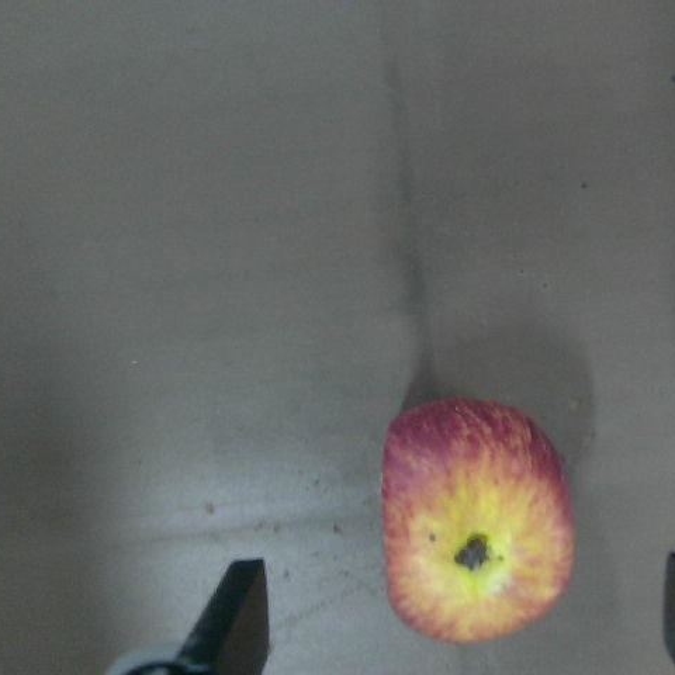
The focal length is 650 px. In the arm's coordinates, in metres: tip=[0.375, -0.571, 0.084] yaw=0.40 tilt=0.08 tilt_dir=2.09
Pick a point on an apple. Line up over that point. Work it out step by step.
Apple: pixel (477, 516)
Going straight down, the gripper lands at: (457, 544)
Gap right in the image: about 0.005 m
Gap up in the image: about 0.008 m
Image right, in the arm's axes = (cos(yaw), sin(yaw)) = (cos(0.40), sin(0.40)) = (0.921, 0.389)
Image up, in the arm's axes = (-sin(yaw), cos(yaw)) = (-0.389, 0.921)
Move = gap right * image right + gap up * image up = 0.005 * (0.921, 0.389) + 0.008 * (-0.389, 0.921) = (0.001, 0.009) m
New position = tip + move = (0.375, -0.571) + (0.001, 0.009) = (0.376, -0.562) m
Distance to move = sqrt(0.001^2 + 0.009^2) = 0.009 m
Lined up already (within 0.02 m)? 0.009 < 0.02, so yes
